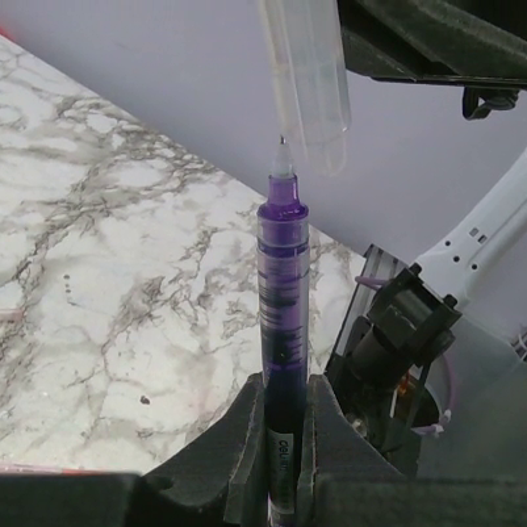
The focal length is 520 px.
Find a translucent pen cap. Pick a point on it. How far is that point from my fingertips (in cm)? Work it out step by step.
Where the fingertips would meet: pixel (291, 387), depth ≈ 14.9 cm
Translucent pen cap: pixel (302, 26), depth ≈ 6.9 cm
Forward = object depth − fingertip depth = 6.9 − 14.9 = -8.0 cm
Right of the fingertips ≈ 0.5 cm
Down from the fingertips ≈ -5.9 cm
Straight-line distance = √(forward² + right² + down²) = √((-8.0)² + 0.5² + (-5.9)²) = 10.0 cm
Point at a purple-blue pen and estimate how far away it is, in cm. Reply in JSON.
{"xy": [281, 217], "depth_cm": 9.2}
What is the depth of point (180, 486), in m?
0.072
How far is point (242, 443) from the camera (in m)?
0.093
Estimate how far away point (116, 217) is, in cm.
59.9
